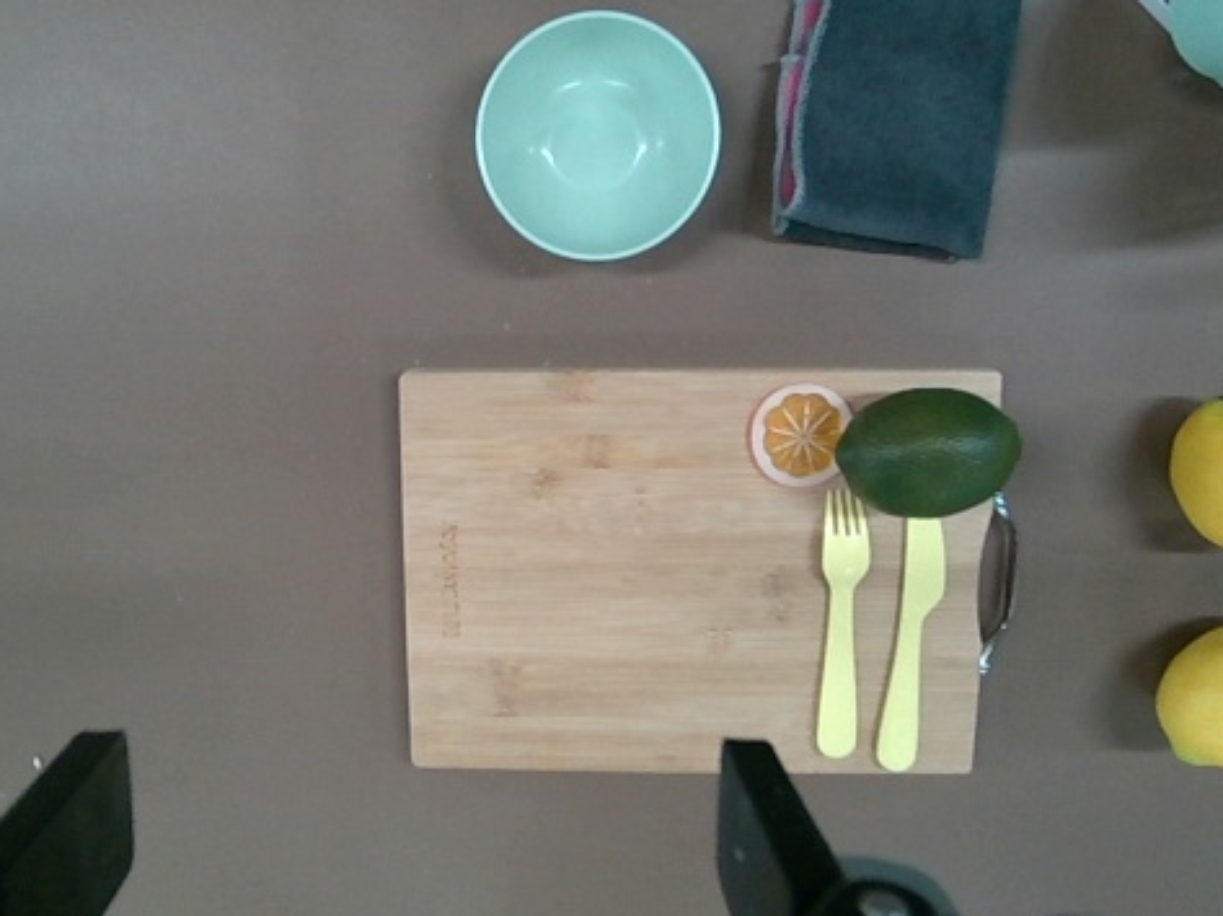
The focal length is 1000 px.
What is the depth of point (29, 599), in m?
0.611
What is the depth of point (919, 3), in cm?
51.4
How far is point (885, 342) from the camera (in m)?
0.555
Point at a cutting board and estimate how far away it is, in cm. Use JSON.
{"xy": [616, 593], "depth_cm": 57.3}
